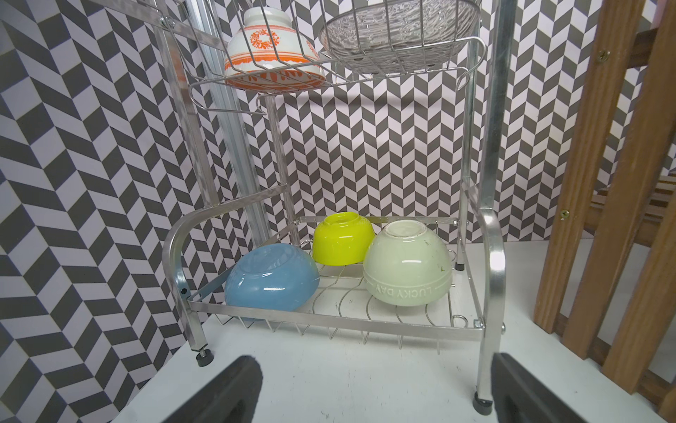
Robot self-check: advance 3 cm in gripper direction; still short of the shelf rack at (484, 331)? Write 1 for yes and 0 for no. Answer: 1
Test item: indicate whether the shelf rack at (484, 331) is located left or right of the gripper. Answer: Going by the photo, right.
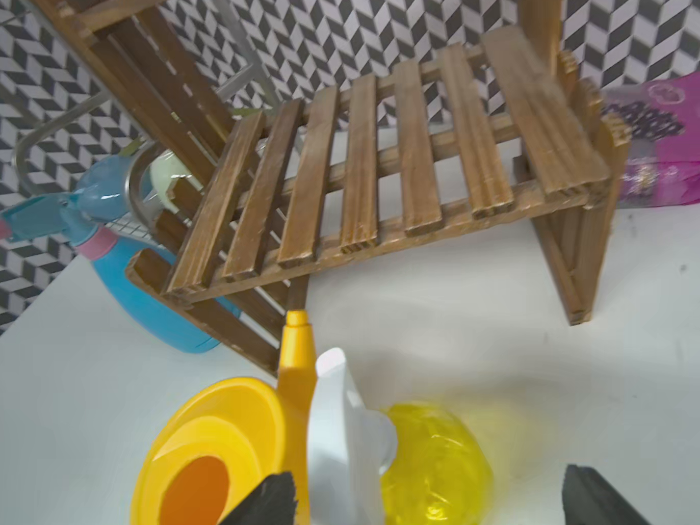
Robot self-check: advance 50 cm in gripper direction; still short of the blue spray bottle at (48, 214)? Write 1 for yes and 0 for no. Answer: 0
Test item: indicate whether the blue spray bottle at (48, 214) is located left or right of the gripper. Answer: Going by the photo, left.
